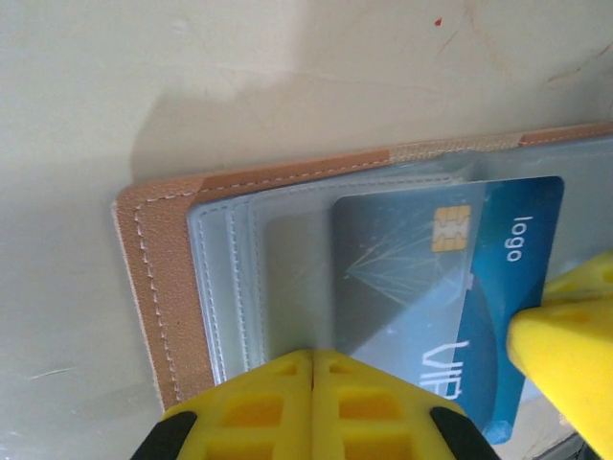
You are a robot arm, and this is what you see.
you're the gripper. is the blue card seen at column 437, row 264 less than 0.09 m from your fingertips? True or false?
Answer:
true
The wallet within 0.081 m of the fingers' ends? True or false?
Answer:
true
